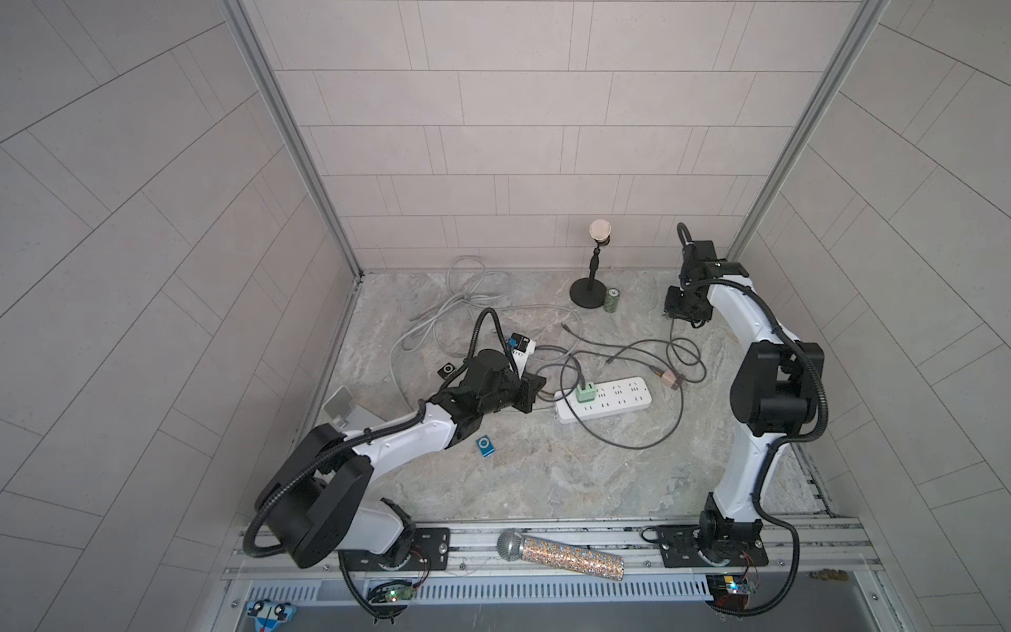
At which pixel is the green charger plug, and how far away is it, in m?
(586, 394), 0.880 m
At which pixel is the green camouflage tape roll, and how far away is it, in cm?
(612, 296), 106.7 cm
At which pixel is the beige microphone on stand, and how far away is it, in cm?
(588, 293), 113.8 cm
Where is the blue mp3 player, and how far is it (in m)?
(485, 446), 0.854 m
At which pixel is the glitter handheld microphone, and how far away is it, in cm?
(511, 546), 70.1 cm
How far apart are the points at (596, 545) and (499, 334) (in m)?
0.450
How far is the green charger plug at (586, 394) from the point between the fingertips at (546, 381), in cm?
11.2
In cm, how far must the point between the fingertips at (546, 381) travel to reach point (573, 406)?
11.5
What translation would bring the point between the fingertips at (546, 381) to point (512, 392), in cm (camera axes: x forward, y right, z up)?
-10.1, -7.0, 0.0
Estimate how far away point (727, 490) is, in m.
0.645
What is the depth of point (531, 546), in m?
0.705
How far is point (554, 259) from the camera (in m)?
1.216
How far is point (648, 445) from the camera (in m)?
0.866
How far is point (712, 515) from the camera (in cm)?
66.5
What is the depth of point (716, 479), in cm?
82.5
